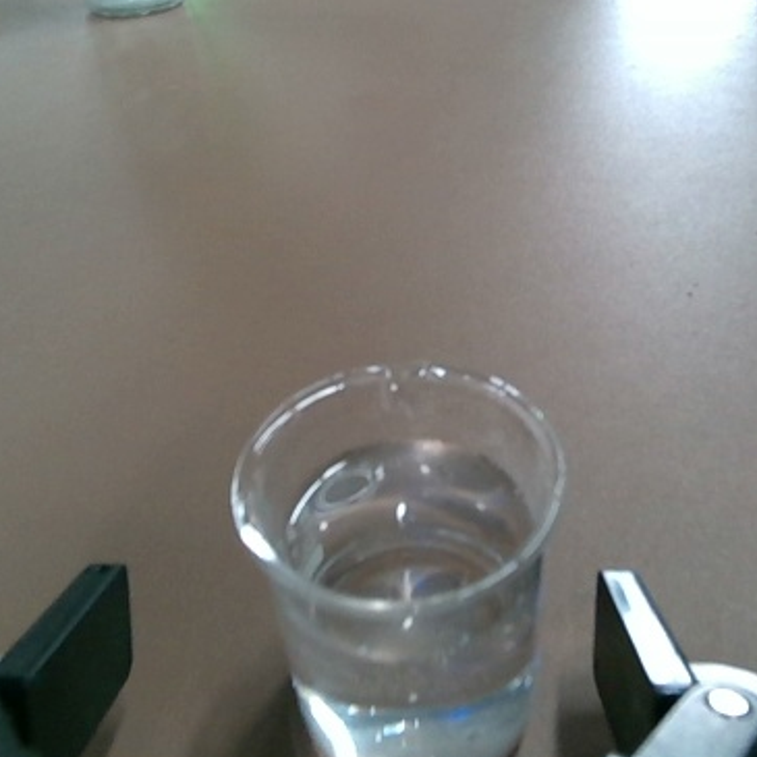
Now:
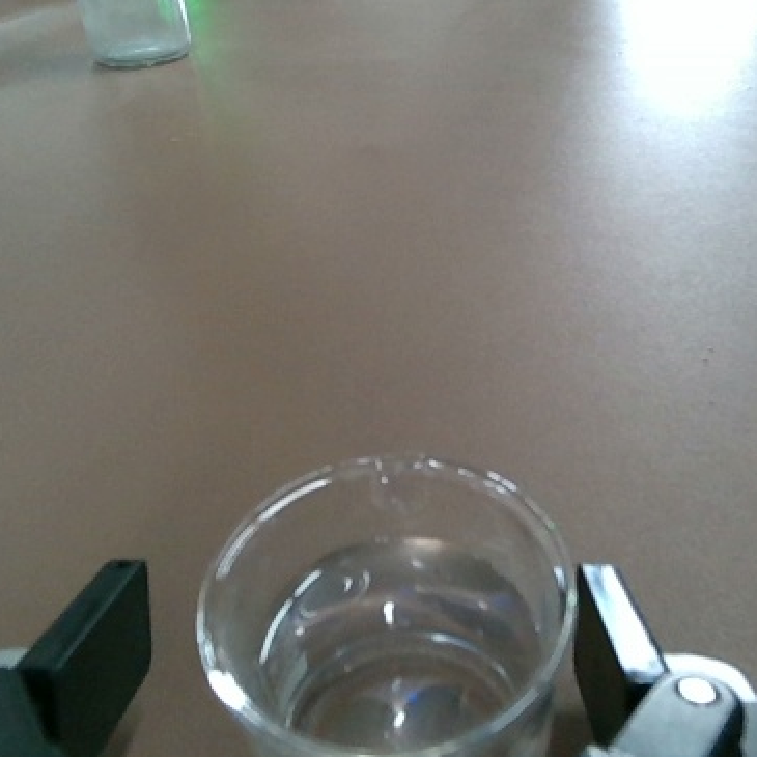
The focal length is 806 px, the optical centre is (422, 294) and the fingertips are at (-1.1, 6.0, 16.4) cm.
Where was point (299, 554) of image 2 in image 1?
[318, 451]
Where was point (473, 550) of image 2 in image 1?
[474, 448]
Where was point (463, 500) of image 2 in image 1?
[466, 403]
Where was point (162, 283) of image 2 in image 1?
[164, 227]
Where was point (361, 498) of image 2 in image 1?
[372, 403]
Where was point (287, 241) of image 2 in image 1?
[285, 186]
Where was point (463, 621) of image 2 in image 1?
[463, 517]
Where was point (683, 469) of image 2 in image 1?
[667, 392]
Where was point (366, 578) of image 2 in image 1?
[379, 474]
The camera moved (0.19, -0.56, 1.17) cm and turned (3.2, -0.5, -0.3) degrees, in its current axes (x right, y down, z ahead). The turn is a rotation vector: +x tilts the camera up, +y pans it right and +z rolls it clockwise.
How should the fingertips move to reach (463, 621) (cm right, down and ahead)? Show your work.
Same point in image 1: (463, 517)
Lens distortion: small
Corrected for the turn = (463, 517) rotated by (-3.2, 0.5, 0.3) degrees = (470, 567)
Parallax in y = 567 - 621 = -54 px
Pixels from centre = 567 - 294 = 273 px
Depth = (focal length · move down - pixels from centre · move ahead) / parallax = (806 · (-0.56) - 273 · 1.17) / (-54) = (-451.36 - 319.41) / (-54) = -770.77 / (-54) = 14.3 cm
Right of the camera = (x - centre x) · depth / focal length = (463 - 422) · 14.3 / 806 = 0.7 cm
Down from the camera = (y - centre y) · depth / focal length = (621 - 294) · 14.3 / 806 = 5.8 cm
From the fingertips = (right, down, depth) - fingertips = (0.7, 5.8, 14.3) - (-1.1, 6.0, 16.4) = (1.8, -0.2, -2.1) cm
Between the fingers? yes
